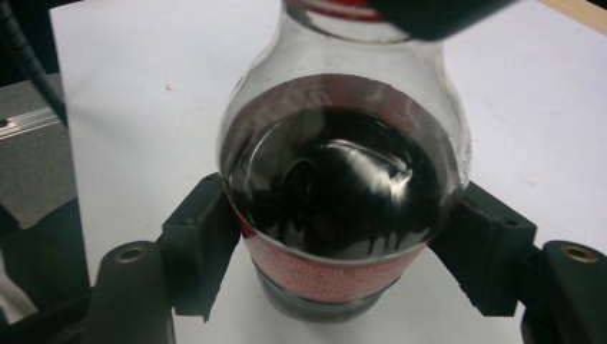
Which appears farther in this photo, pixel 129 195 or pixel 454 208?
pixel 129 195

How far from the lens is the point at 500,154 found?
228 millimetres

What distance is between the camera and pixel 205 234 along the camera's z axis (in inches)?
2.72

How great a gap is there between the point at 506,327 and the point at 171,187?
0.219 m

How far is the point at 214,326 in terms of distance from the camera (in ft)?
0.553

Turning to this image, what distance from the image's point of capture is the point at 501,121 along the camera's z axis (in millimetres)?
246

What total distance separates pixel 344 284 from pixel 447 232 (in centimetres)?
3.3

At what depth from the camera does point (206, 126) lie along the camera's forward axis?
0.816ft

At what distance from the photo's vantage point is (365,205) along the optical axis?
0.064 meters

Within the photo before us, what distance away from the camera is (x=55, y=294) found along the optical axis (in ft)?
0.869

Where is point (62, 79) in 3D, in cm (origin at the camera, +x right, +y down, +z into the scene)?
(-22.1, -8.6, 28.4)

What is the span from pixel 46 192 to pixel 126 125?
879 mm

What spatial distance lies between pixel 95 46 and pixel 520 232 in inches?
14.89

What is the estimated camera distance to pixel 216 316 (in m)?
0.171

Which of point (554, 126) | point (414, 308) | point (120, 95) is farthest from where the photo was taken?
point (120, 95)

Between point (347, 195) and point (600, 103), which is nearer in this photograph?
point (347, 195)

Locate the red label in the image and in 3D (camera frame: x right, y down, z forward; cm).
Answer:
(327, 273), at (0.6, 2.3, 7.2)

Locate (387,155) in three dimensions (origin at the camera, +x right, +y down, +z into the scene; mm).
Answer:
(18, -4, 65)
